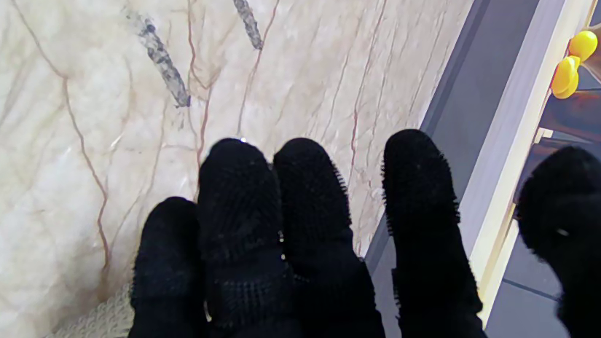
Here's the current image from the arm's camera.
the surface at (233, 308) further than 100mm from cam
nope
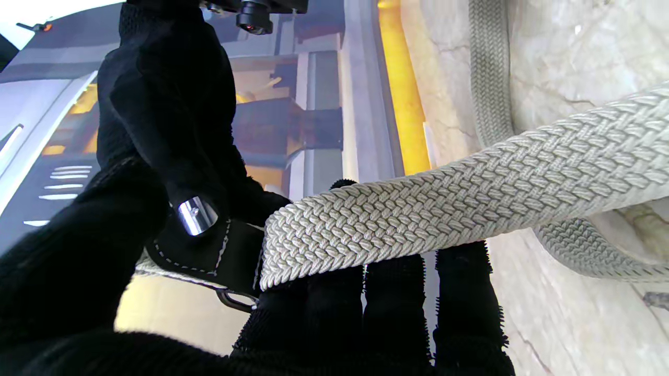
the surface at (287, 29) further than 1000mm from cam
nope
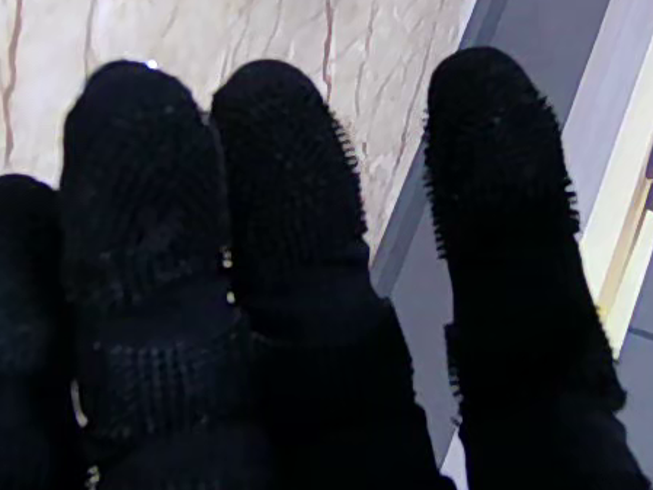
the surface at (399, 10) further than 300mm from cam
yep
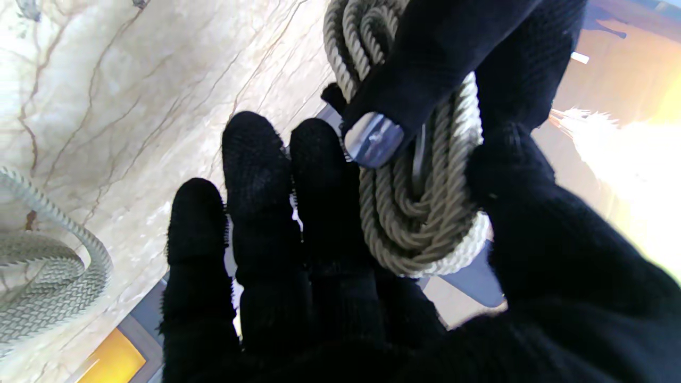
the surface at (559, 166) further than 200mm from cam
yep
